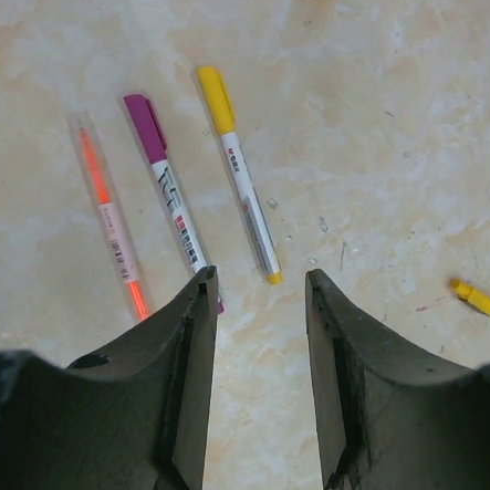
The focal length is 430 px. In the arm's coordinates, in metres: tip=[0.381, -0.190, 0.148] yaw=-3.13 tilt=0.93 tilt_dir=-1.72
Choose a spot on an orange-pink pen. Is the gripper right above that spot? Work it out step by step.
Orange-pink pen: pixel (121, 247)
Spot straight below the gripper: (224, 262)
Offset right in the picture ≈ -0.063 m
Offset up in the picture ≈ 0.010 m
Picture right, in the arm's axes = (cos(yaw), sin(yaw)) = (cos(-3.13), sin(-3.13)) = (-1.000, -0.012)
Picture up, in the arm's axes = (-sin(yaw), cos(yaw)) = (0.012, -1.000)
Move = offset right * picture right + offset up * picture up = -0.063 * (-1.000, -0.012) + 0.010 * (0.012, -1.000) = (0.063, -0.009) m
Target = tip + move = (0.381, -0.190) + (0.063, -0.009) = (0.444, -0.199) m
Distance to move = sqrt(0.063^2 + (-0.009)^2) = 0.064 m
Lined up (within 0.02 m)? 0.064 >= 0.02, so no
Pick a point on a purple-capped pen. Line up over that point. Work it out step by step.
Purple-capped pen: pixel (141, 111)
Spot straight below the gripper: (224, 262)
Offset right in the picture ≈ -0.051 m
Offset up in the picture ≈ 0.090 m
Picture right, in the arm's axes = (cos(yaw), sin(yaw)) = (cos(-3.13), sin(-3.13)) = (-1.000, -0.012)
Picture up, in the arm's axes = (-sin(yaw), cos(yaw)) = (0.012, -1.000)
Move = offset right * picture right + offset up * picture up = -0.051 * (-1.000, -0.012) + 0.090 * (0.012, -1.000) = (0.052, -0.089) m
Target = tip + move = (0.381, -0.190) + (0.052, -0.089) = (0.433, -0.279) m
Distance to move = sqrt(0.052^2 + (-0.089)^2) = 0.103 m
Lined up to begin with (within 0.02 m)? 0.103 >= 0.02, so no
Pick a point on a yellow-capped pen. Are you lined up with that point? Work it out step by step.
Yellow-capped pen: pixel (209, 75)
Spot straight below the gripper: (224, 262)
Offset right in the picture ≈ -0.011 m
Offset up in the picture ≈ 0.113 m
Picture right, in the arm's axes = (cos(yaw), sin(yaw)) = (cos(-3.13), sin(-3.13)) = (-1.000, -0.012)
Picture up, in the arm's axes = (-sin(yaw), cos(yaw)) = (0.012, -1.000)
Move = offset right * picture right + offset up * picture up = -0.011 * (-1.000, -0.012) + 0.113 * (0.012, -1.000) = (0.012, -0.113) m
Target = tip + move = (0.381, -0.190) + (0.012, -0.113) = (0.393, -0.303) m
Distance to move = sqrt(0.012^2 + (-0.113)^2) = 0.114 m
Lined up (within 0.02 m)? 0.114 >= 0.02, so no
